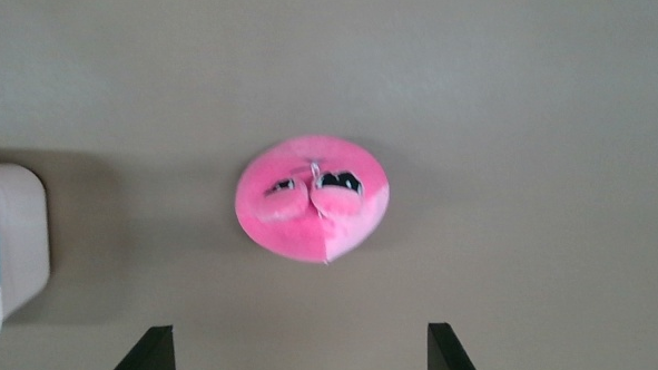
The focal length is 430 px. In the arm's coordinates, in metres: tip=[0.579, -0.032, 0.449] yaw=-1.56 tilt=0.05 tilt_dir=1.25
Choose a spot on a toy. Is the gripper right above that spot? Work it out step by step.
Toy: at (313, 194)
Where the gripper would land: (329, 206)
Error right in the picture ≈ -0.017 m
Error up in the picture ≈ 0.011 m
Picture right, in the arm's axes = (cos(yaw), sin(yaw)) = (cos(-1.56), sin(-1.56)) = (0.011, -1.000)
Picture up, in the arm's axes = (-sin(yaw), cos(yaw)) = (1.000, 0.011)
Move = error right · picture right + error up · picture up = -0.017 · (0.011, -1.000) + 0.011 · (1.000, 0.011) = (0.011, 0.017) m
New position = tip + move = (0.579, -0.032) + (0.011, 0.017) = (0.590, -0.015) m
Distance to move = √(0.011² + 0.017²) = 0.02025 m
Lined up (within 0.02 m)? 0.02025 ≥ 0.02, so no
